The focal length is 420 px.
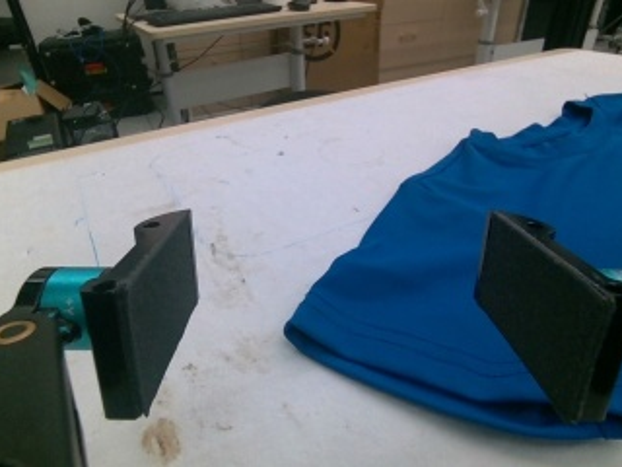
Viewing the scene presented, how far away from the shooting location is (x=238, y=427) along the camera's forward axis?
0.452ft

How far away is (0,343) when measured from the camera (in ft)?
0.195

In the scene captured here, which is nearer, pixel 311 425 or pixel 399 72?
pixel 311 425

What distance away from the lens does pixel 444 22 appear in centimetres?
263.2

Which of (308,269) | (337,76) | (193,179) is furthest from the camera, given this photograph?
(337,76)

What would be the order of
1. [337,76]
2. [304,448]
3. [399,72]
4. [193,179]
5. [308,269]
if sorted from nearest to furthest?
[304,448] < [308,269] < [193,179] < [337,76] < [399,72]

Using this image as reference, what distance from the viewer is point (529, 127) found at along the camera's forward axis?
0.343m

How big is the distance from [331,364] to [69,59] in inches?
102.77

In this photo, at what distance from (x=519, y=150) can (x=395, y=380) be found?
228mm

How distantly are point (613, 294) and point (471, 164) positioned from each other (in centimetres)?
23.5

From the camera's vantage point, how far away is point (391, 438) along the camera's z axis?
0.441 ft

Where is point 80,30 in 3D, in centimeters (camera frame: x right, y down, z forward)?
(-129.3, -114.1, 230.1)

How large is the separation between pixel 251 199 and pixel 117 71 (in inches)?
96.83

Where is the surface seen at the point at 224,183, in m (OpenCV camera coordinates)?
(-0.059, -0.034, 0.286)

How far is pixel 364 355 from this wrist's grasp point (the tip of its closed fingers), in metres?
0.062

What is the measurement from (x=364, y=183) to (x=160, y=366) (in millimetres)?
219

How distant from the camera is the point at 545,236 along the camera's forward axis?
0.298 ft

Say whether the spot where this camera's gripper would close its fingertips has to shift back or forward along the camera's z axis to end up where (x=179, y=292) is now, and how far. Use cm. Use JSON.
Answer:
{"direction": "back", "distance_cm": 2.0}

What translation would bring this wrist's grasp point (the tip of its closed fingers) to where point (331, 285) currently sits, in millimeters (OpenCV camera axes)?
(2, 16, 69)

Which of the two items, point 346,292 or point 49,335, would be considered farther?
point 346,292

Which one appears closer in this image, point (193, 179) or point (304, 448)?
point (304, 448)

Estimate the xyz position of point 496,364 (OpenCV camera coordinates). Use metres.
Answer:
(0.068, 0.048, 0.156)

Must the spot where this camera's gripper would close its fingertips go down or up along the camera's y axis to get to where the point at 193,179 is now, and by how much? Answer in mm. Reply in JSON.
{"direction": "up", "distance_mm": 44}

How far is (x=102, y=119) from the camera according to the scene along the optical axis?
147.5 centimetres

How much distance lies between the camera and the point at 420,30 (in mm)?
2591

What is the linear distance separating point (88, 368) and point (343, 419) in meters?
0.098

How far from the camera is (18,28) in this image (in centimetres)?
225.3
